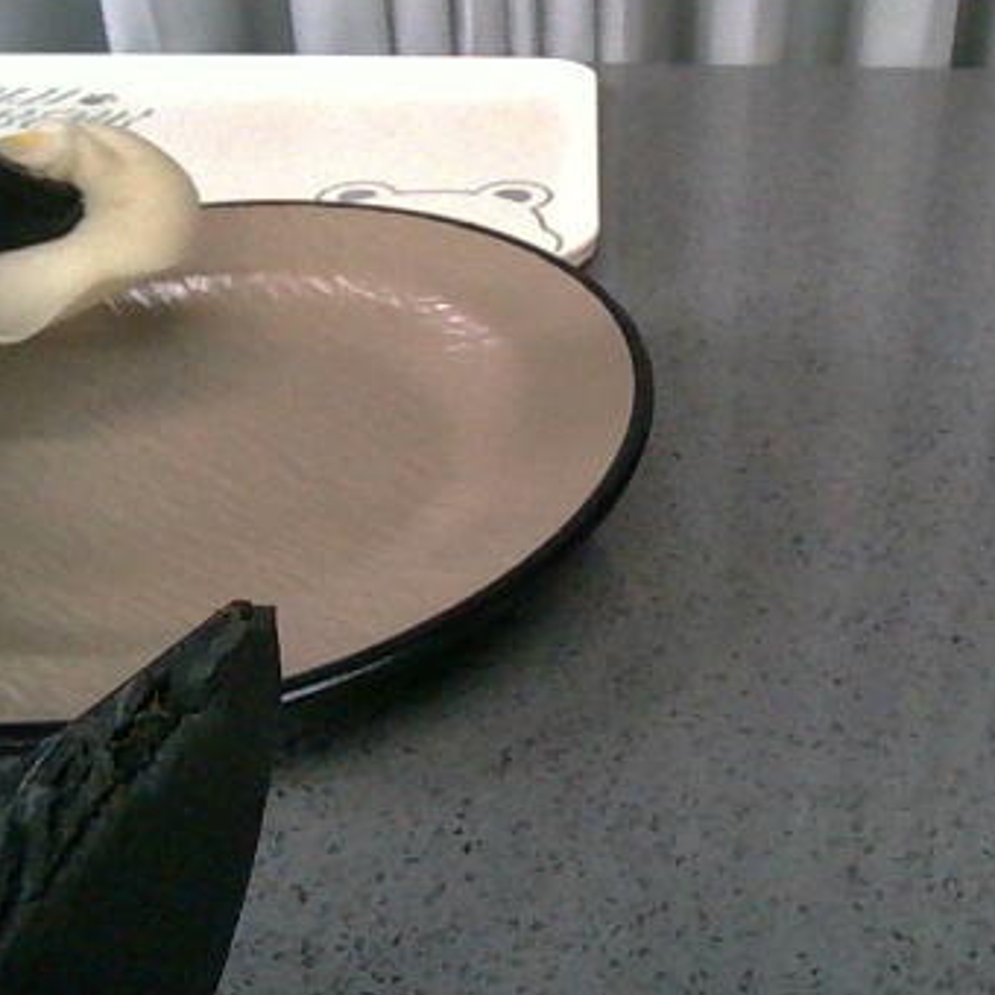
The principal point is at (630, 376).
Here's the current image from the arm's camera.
If the gripper had to move its fingertip point to the small white pleated steamed bun, what x, y, z displacement in cm along the camera axes (x right, y down, z forward) would that be? -> -14.0, -6.4, 21.3
